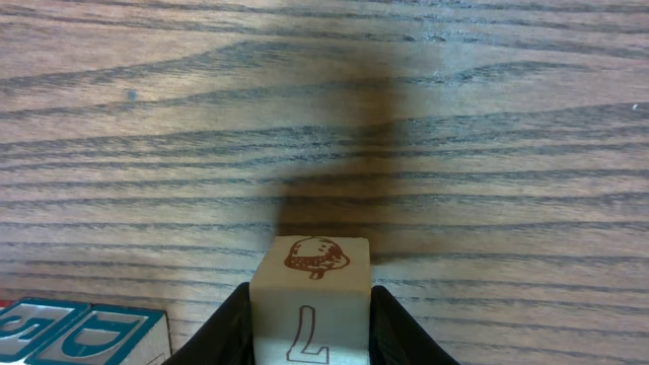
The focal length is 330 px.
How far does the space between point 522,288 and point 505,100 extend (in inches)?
2.37

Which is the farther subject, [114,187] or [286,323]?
[114,187]

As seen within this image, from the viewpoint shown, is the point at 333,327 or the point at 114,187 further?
the point at 114,187

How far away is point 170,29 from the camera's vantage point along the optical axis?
0.319 ft

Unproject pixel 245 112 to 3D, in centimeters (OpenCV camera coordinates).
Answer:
(-2.3, -2.1, 10.1)

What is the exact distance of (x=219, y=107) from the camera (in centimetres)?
10.1

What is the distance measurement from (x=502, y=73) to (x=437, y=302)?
0.074 meters

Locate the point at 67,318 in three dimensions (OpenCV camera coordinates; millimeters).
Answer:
(-92, 50, 118)

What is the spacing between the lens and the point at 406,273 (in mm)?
108

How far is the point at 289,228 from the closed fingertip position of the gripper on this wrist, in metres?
0.026

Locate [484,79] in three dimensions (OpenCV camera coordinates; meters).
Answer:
(0.045, -0.028, 0.091)

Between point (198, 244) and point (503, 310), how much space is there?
0.105 m

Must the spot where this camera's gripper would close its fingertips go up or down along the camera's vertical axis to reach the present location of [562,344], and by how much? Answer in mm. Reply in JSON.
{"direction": "down", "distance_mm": 19}

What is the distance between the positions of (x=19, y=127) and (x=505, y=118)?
156 mm

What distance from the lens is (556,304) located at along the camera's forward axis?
105 millimetres

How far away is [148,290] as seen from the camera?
4.80 inches

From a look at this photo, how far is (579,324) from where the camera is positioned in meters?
0.106

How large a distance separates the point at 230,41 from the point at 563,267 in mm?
123

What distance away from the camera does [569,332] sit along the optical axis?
10.7 centimetres

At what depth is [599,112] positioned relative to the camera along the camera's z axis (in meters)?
0.089

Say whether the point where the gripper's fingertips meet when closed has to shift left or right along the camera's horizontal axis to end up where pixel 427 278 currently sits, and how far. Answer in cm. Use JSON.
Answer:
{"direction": "right", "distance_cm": 3.5}

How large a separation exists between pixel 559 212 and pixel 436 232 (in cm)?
3.6

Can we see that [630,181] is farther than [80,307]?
No

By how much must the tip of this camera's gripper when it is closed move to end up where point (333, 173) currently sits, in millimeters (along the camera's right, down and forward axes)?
(4, -37, 8)

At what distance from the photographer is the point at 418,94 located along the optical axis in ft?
0.308
